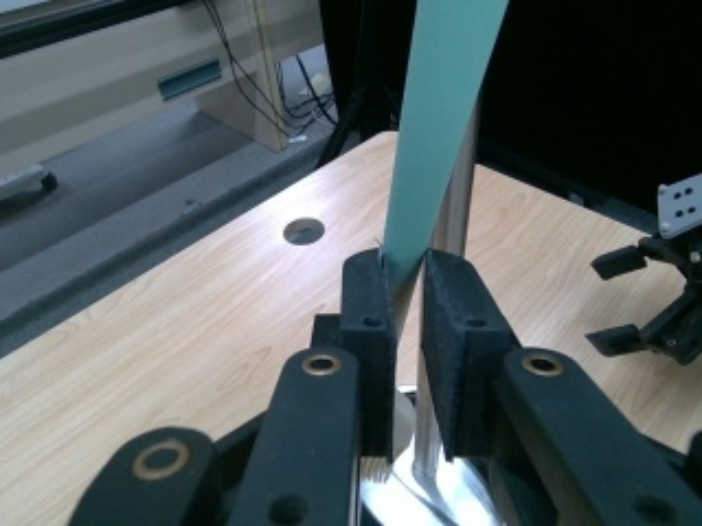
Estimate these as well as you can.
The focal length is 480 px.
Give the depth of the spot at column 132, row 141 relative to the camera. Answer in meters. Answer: 2.16
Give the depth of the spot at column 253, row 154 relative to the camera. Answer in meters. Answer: 2.01
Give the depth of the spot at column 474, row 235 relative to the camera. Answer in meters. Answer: 0.54
